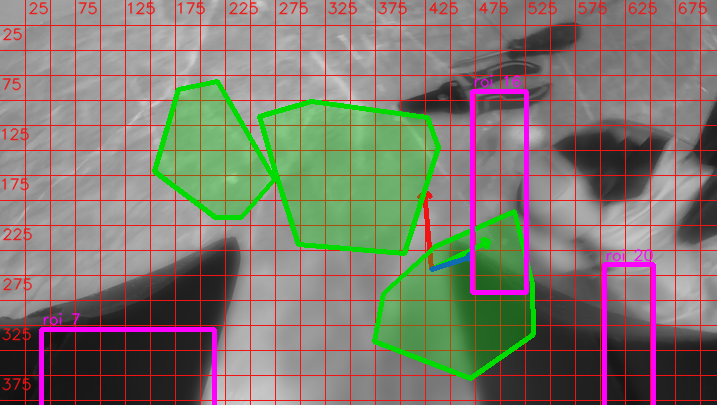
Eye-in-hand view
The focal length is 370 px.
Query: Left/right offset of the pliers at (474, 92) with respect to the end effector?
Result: Right by 12.9 cm.
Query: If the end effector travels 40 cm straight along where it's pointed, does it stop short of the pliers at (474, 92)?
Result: Nope.
